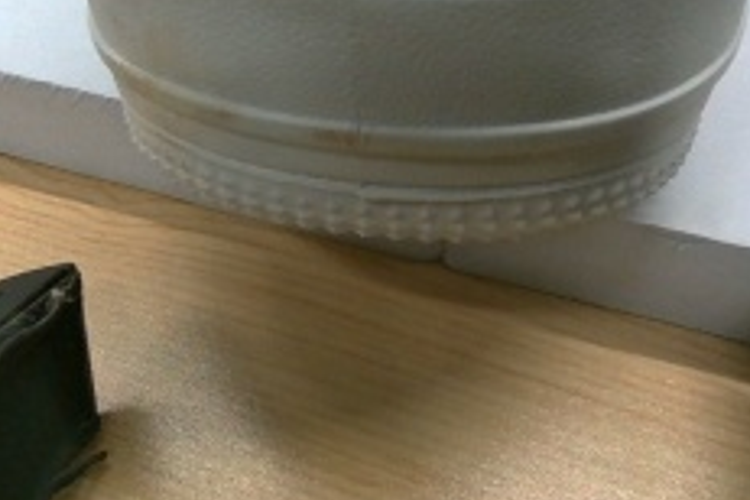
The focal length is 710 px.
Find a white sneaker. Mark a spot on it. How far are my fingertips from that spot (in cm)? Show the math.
Where the fingertips would meet: pixel (427, 303), depth: about 11.2 cm
White sneaker: pixel (417, 40), depth: about 6.1 cm
Forward = object depth - fingertip depth = 6.1 - 11.2 = -5.1 cm
Right of the fingertips: about -0.5 cm
Down from the fingertips: about -2.7 cm
Total distance = sqrt(forward^2 + right^2 + down^2) = sqrt((-5.1)^2 + (-0.5)^2 + (-2.7)^2) = 5.8 cm
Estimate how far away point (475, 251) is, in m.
0.109
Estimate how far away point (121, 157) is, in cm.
12.1
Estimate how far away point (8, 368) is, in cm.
6.9
